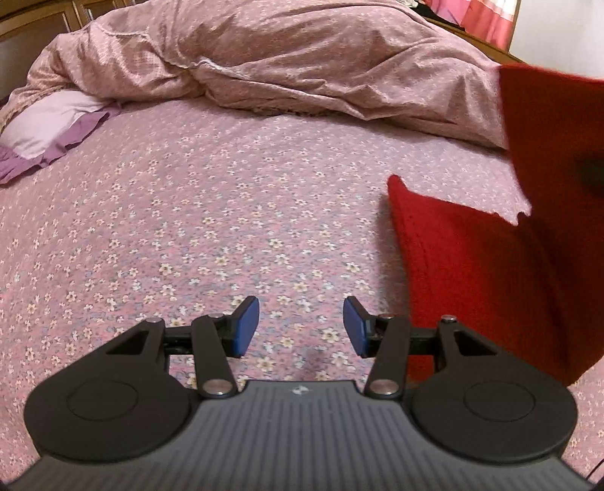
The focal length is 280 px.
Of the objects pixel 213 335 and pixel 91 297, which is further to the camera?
pixel 91 297

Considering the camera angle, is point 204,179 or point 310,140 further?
point 310,140

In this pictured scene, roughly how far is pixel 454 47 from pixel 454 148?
0.753 ft

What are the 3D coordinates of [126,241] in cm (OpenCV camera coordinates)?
(-17.0, 0.4, 23.6)

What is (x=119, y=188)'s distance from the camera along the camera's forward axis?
0.29m

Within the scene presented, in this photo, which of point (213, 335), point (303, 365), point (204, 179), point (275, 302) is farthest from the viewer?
point (204, 179)

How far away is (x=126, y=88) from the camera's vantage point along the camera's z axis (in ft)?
1.42

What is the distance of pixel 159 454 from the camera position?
36 mm

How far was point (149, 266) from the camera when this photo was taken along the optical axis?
0.22 meters

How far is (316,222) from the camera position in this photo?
28.9cm

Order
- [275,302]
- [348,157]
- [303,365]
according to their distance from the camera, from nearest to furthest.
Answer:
1. [303,365]
2. [275,302]
3. [348,157]

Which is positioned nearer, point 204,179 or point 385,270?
point 385,270

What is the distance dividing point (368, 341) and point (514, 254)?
0.760 feet

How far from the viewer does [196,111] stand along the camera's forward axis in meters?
0.46

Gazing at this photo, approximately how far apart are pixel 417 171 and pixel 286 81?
25.8 centimetres

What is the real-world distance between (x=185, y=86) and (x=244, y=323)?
0.56m

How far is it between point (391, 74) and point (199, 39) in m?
0.37

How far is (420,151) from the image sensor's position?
0.43 metres

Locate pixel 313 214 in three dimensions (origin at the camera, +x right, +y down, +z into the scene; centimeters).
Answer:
(1.2, -2.4, 29.9)

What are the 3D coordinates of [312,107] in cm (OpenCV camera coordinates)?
(1.9, -22.9, 46.0)

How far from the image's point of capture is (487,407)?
0.148ft

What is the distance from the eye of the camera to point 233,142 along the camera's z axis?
1.255ft

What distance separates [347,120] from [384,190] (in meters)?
0.20
